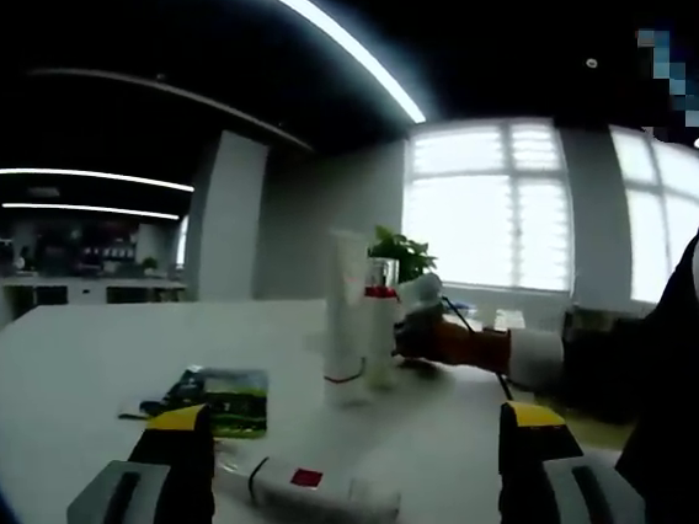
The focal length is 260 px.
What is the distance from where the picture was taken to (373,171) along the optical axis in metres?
3.007

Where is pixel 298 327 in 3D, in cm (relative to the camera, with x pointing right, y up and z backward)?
(-13.9, -17.6, -68.1)

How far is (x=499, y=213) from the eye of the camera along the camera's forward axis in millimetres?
2186

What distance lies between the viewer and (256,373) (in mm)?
326

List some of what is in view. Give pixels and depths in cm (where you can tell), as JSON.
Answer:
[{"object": "white table", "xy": [55, 373]}, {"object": "red label", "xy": [307, 477], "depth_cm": 10.6}, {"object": "potted plant", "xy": [401, 254]}, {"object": "green foil packet", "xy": [222, 399], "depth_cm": 22.9}, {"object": "tall white tube", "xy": [345, 310], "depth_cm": 26.2}]

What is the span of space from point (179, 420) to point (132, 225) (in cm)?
584.9

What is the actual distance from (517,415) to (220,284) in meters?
3.031

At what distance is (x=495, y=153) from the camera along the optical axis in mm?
2232

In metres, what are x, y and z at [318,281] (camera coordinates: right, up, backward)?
(-0.400, -0.242, -3.311)

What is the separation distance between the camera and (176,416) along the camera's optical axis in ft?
0.239

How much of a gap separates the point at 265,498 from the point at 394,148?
10.524 feet

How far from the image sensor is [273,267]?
384.8 cm

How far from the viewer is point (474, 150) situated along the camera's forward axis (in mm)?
2368

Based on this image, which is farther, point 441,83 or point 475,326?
point 441,83

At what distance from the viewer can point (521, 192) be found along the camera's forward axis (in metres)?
2.060

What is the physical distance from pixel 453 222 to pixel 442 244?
10.07 inches

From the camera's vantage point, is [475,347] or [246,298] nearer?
[475,347]

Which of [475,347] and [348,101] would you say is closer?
[475,347]
